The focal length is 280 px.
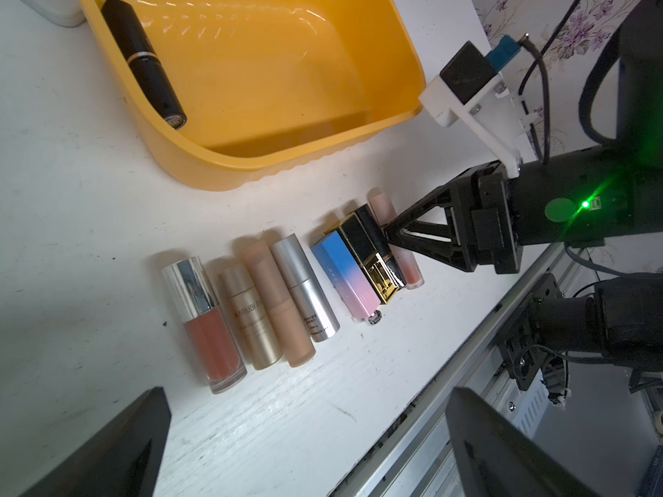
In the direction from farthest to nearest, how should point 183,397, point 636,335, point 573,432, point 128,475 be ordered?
point 573,432
point 636,335
point 183,397
point 128,475

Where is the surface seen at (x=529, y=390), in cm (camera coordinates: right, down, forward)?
(24.4, 16.5, 36.1)

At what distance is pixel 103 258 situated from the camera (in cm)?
15.2

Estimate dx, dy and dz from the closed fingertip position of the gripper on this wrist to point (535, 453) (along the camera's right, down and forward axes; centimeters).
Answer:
(5.2, -0.5, -2.8)

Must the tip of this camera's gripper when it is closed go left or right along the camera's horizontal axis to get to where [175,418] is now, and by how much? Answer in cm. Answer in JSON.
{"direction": "left", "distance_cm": 8.5}

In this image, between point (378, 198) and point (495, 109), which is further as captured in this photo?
point (378, 198)

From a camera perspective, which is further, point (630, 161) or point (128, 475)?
point (630, 161)

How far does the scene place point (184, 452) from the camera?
156mm

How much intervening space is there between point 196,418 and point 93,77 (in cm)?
20.7

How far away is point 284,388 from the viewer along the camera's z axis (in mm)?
195

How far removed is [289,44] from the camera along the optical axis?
25.8 centimetres

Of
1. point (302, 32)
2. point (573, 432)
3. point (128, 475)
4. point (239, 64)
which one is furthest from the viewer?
point (573, 432)

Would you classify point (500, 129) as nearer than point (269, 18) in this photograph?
Yes

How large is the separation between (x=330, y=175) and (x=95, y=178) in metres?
0.172

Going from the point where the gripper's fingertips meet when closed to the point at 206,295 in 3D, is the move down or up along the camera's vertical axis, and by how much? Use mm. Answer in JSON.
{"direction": "up", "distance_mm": 23}

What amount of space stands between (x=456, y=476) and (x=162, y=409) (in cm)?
28.6

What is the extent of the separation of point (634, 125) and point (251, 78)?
9.58 inches

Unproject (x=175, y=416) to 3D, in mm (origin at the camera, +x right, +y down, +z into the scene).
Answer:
(-90, 91, 156)

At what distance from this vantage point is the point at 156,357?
0.515 ft

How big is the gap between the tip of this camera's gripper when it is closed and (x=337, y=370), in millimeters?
133

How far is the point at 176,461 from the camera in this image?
0.153m

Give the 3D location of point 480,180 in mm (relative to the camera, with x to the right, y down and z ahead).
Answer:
(103, -44, 199)

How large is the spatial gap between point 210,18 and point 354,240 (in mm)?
203

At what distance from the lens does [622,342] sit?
0.319 metres

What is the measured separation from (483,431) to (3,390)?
0.649 feet

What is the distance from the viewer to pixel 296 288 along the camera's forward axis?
7.72 inches

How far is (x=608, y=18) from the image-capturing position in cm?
48.8
